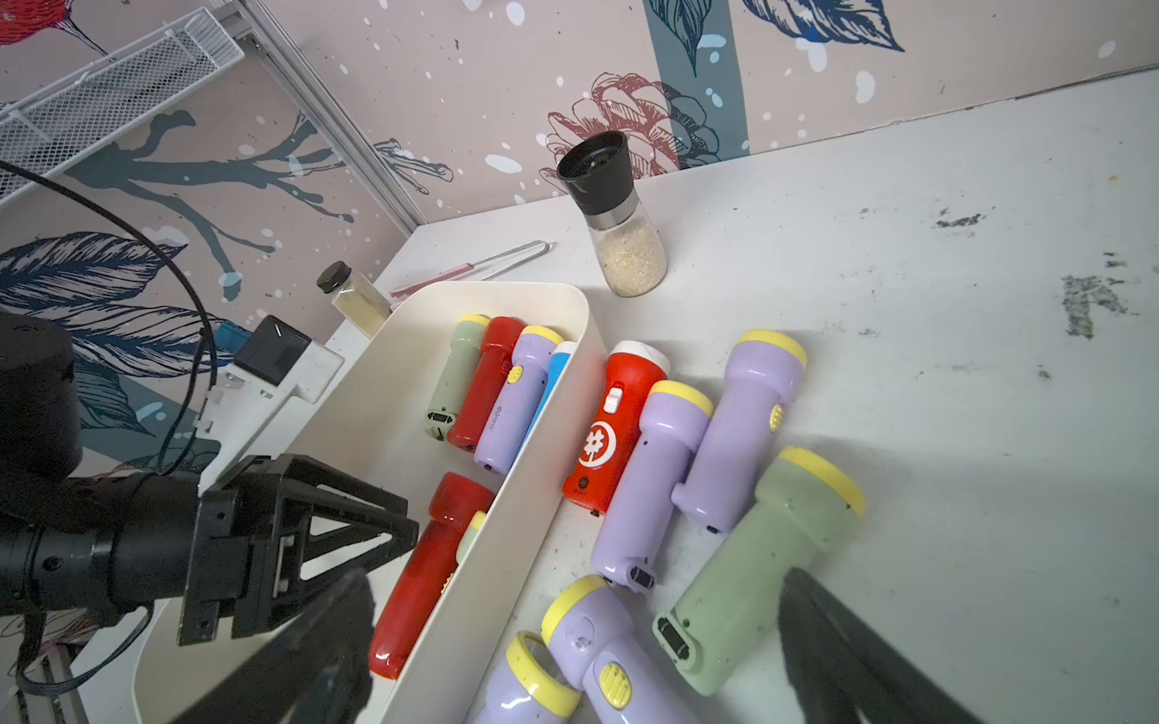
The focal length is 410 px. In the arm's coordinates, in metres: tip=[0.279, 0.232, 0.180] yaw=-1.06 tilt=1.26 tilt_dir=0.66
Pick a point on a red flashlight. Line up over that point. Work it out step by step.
Red flashlight: at (637, 365)
Where the gripper would land: (697, 682)
Error right in the image ≈ -0.007 m
Error up in the image ≈ 0.172 m
Image right, in the arm's axes = (cos(yaw), sin(yaw)) = (cos(-1.06), sin(-1.06)) = (0.489, -0.872)
Image up, in the arm's axes = (-sin(yaw), cos(yaw)) = (0.872, 0.489)
Move = error right × image right + error up × image up = -0.007 × (0.489, -0.872) + 0.172 × (0.872, 0.489) = (0.147, 0.090) m
Target = tip + move = (0.279, 0.232) + (0.147, 0.090) = (0.426, 0.322) m
Length of the move = √(0.147² + 0.090²) = 0.172 m
Already lined up (within 0.02 m)? 0.172 ≥ 0.02, so no
